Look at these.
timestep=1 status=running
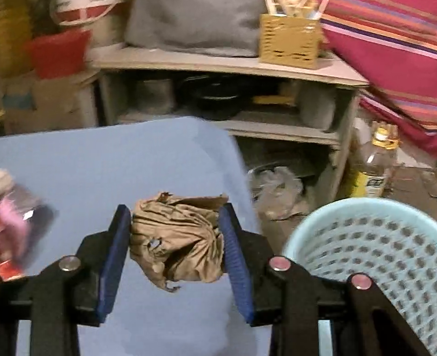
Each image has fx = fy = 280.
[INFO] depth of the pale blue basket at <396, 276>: 331 mm
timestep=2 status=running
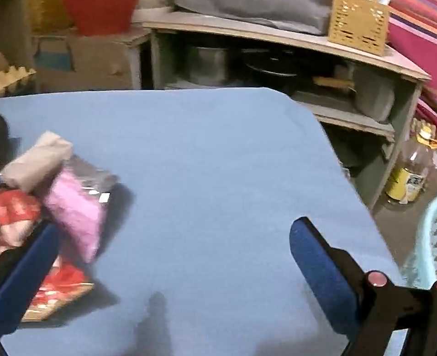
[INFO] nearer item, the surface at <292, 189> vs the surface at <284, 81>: The surface at <292, 189>
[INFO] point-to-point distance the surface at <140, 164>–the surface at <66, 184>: 101 mm
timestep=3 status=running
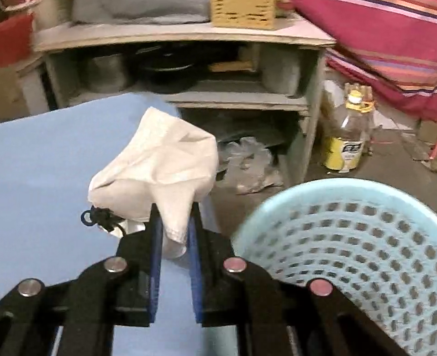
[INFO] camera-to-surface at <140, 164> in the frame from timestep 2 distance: 286 mm
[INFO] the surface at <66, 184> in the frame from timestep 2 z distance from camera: 193 mm
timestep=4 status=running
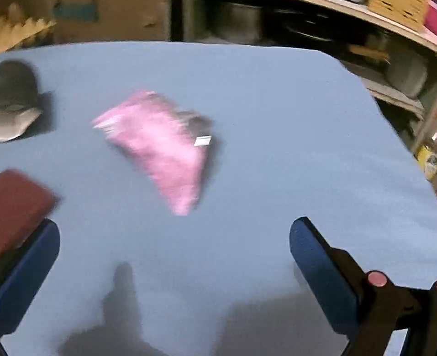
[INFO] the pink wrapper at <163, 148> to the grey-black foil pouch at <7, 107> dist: 167 mm
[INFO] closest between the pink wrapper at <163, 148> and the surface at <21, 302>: The surface at <21, 302>
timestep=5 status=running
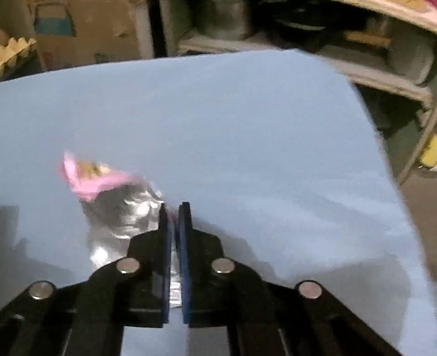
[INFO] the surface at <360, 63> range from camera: 617 mm
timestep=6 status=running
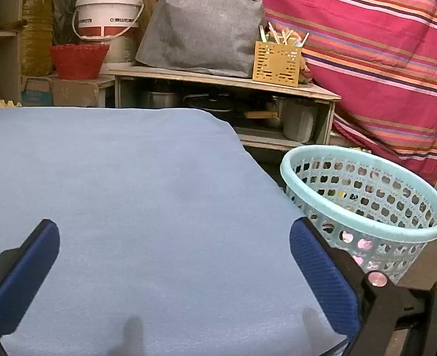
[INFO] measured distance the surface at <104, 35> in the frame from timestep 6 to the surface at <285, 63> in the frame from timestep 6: 711 mm
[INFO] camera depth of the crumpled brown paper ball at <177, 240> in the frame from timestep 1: 110 mm
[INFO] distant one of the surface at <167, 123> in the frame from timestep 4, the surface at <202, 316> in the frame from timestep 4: The surface at <167, 123> in the frame from timestep 4
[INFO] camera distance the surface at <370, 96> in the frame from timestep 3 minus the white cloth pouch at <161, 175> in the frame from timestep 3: 857 mm
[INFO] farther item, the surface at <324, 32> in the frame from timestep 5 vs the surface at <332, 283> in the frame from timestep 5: The surface at <324, 32> in the frame from timestep 5
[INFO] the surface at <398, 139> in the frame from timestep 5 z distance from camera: 763 mm
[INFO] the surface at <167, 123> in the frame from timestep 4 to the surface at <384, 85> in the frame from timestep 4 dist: 754 mm
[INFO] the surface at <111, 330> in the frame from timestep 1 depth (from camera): 202 mm
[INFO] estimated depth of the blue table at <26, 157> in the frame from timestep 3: 316 mm
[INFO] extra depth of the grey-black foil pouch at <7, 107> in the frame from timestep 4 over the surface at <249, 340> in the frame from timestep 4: 66 mm
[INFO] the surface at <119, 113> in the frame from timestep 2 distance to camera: 360 mm
